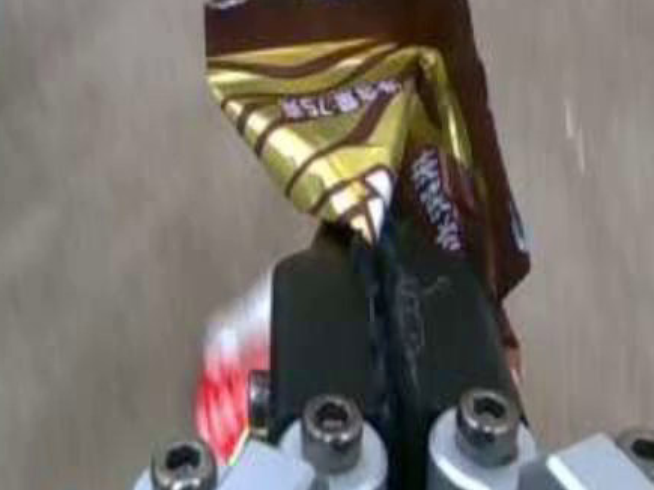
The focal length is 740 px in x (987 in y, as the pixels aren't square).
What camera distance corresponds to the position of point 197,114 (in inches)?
27.48

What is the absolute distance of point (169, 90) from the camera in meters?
0.712

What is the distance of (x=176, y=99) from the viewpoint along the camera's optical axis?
708 mm

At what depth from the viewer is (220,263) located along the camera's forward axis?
637 mm

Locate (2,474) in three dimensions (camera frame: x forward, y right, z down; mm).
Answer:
(547, -248, 131)

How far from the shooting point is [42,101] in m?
0.695

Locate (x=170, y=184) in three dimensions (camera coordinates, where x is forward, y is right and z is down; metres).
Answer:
(0.670, -0.144, -0.042)

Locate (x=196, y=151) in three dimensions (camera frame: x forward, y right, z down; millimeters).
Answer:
(684, -123, -66)

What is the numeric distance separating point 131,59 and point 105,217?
14.0 centimetres

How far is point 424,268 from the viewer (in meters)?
0.128

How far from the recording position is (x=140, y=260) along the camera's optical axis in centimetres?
63.5

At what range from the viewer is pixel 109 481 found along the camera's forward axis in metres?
0.551

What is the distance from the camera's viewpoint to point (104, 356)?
597 millimetres
